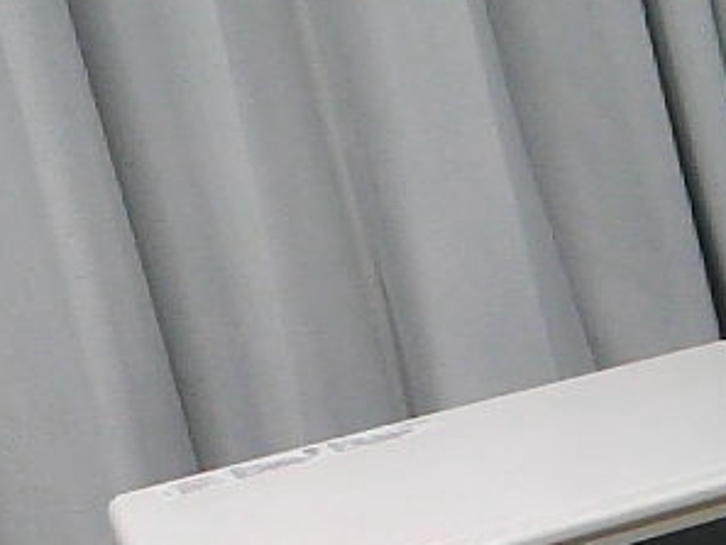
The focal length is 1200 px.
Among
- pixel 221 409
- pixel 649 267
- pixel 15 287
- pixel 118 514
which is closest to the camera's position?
pixel 118 514

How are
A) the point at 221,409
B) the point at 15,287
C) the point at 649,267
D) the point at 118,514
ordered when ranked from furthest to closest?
1. the point at 649,267
2. the point at 221,409
3. the point at 15,287
4. the point at 118,514

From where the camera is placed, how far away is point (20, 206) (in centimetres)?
71.2

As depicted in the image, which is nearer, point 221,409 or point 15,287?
point 15,287

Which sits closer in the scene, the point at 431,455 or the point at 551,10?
the point at 431,455

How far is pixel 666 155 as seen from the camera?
0.831 m

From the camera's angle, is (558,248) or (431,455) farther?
(558,248)

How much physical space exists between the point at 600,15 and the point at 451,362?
24.6cm

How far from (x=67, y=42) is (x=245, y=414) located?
0.255m

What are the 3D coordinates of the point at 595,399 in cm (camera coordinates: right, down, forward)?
(11.5, 6.3, 60.4)

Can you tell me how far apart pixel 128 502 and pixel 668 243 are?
44.0 cm

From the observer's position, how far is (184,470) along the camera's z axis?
2.439 ft

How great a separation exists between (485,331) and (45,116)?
309 mm

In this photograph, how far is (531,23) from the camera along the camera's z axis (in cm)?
81.1

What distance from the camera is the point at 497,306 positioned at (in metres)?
0.790

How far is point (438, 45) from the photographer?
0.765 m

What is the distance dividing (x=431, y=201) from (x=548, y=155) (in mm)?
92

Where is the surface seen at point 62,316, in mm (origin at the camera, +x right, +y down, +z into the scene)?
(-181, 26, 718)

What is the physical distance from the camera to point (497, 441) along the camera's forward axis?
56.0cm

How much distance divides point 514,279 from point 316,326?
13.2 cm

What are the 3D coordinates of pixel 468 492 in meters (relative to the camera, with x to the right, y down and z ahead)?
(0.043, 0.091, 0.494)

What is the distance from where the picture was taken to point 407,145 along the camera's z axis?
77.7 centimetres

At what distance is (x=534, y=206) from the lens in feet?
2.584
